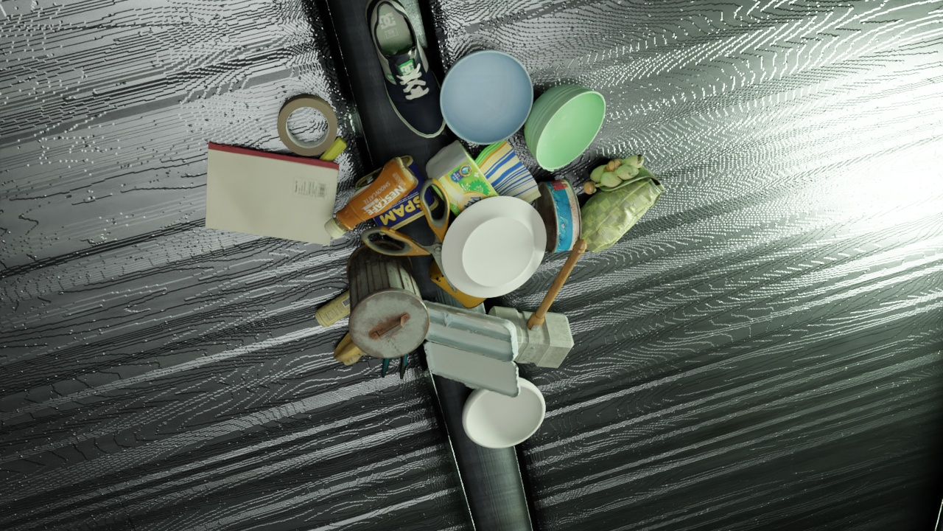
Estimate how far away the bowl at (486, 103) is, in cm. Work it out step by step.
Opposite edges: (487, 49), (487, 144)
Actual size ~ 15.3 cm
Apparent size = 144 - 49 = 95 px
Focal length ~ 680 px
Depth = focal length * actual size / apparent size = 680 * 15.3 / 95 = 109.5 cm
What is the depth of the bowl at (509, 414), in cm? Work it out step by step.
Opposite edges: (462, 413), (545, 413)
Actual size ~ 17.5 cm
Apparent size = 545 - 462 = 83 px
Depth = focal length * actual size / apparent size = 680 * 17.5 / 83 = 143.4 cm
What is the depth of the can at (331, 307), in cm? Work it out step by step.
Opposite edges: (315, 318), (349, 297)
Actual size ~ 7.4 cm
Apparent size = sqrt((349 - 315)**2 + (318 - 297)**2) = 40 px
Depth = focal length * actual size / apparent size = 680 * 7.4 / 40 = 125.8 cm
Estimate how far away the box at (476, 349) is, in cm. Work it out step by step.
Opposite edges: (425, 302), (514, 396)
Actual size ~ 24.7 cm
Apparent size = sqrt((514 - 425)**2 + (396 - 302)**2) = 129 px
Depth = focal length * actual size / apparent size = 680 * 24.7 / 129 = 130.2 cm
